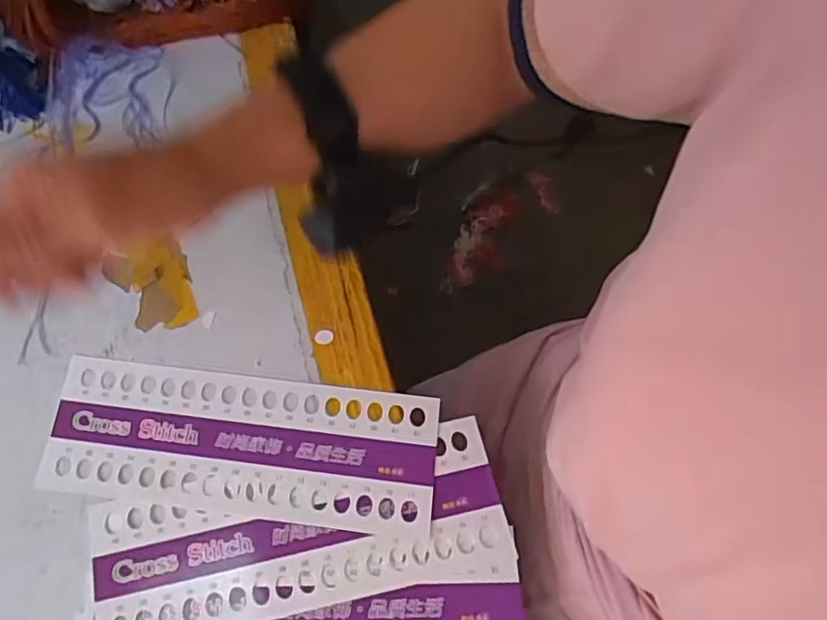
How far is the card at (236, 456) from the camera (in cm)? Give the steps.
Endpoints: (52, 422), (433, 468)
True span ≈ 24.0 cm
Apparent span = √((433 - 52)² + (468 - 422)²) = 384 px
Focal length ≈ 600 px
Depth = focal length · true span / apparent span = 600 · 24.0 / 384 = 37.5 cm
